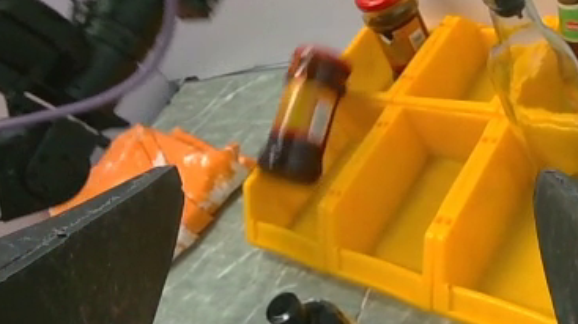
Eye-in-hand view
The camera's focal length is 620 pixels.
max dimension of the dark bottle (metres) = 0.139
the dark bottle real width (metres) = 0.056
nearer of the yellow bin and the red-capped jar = yellow bin
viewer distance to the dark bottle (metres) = 0.607
